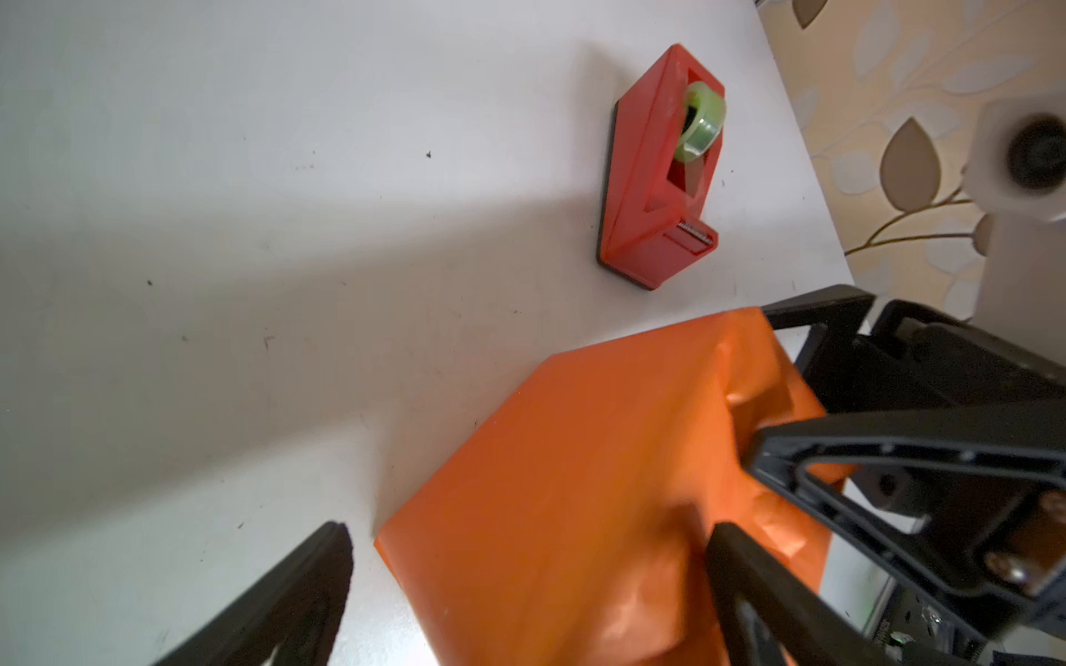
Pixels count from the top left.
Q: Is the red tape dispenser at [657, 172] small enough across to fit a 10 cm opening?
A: Yes
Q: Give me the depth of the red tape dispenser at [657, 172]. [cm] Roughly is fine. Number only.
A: 25
